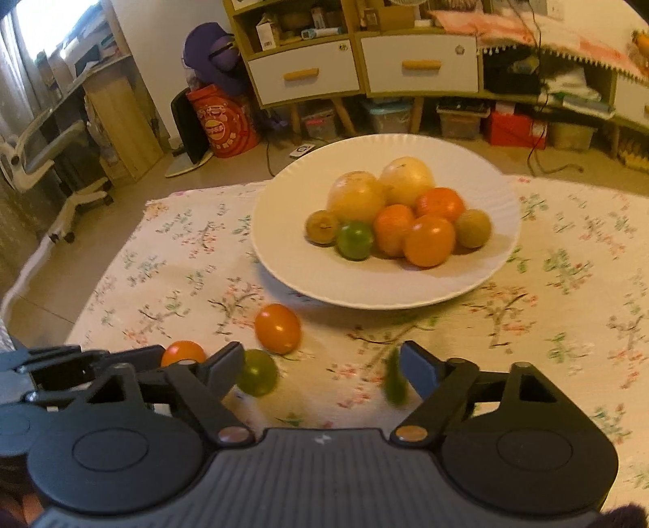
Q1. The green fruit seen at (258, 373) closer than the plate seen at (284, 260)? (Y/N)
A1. Y

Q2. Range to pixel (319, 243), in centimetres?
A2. 22.9

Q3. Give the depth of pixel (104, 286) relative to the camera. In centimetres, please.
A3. 29.4

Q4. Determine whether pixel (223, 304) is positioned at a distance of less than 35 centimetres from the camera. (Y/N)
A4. Y

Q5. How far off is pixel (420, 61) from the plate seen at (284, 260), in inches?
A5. 34.8

